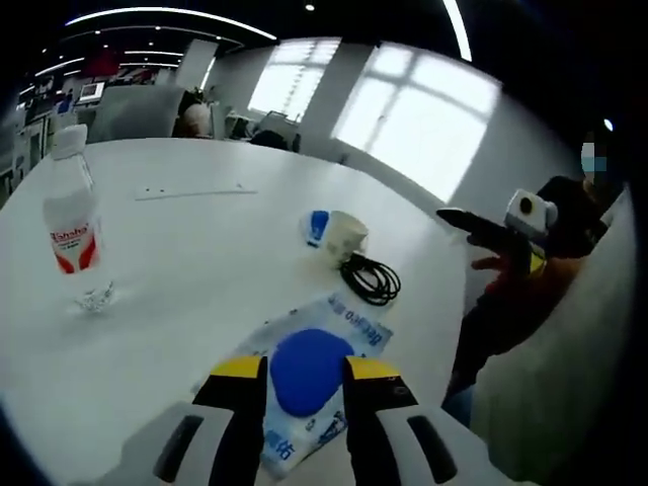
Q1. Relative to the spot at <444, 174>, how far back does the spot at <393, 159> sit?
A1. 35.5 centimetres

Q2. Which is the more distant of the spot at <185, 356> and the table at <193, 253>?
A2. The table at <193, 253>

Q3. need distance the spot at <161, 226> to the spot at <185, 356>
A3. 21.2 centimetres

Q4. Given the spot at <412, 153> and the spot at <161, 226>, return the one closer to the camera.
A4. The spot at <161, 226>

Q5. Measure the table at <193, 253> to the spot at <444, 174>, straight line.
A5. 235.8 centimetres

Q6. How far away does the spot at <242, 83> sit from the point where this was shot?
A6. 340.7 centimetres

